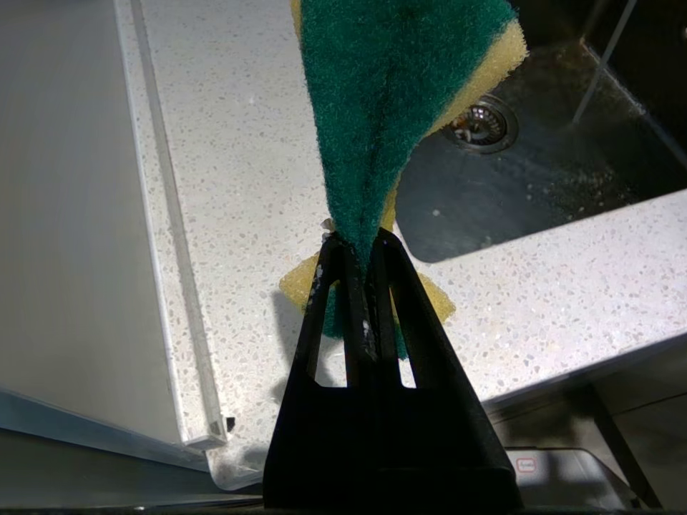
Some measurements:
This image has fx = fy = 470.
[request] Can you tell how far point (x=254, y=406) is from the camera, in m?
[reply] It's about 0.284 m away.
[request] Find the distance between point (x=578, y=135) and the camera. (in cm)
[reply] I'd say 63.6 cm.
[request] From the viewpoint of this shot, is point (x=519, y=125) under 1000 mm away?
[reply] Yes
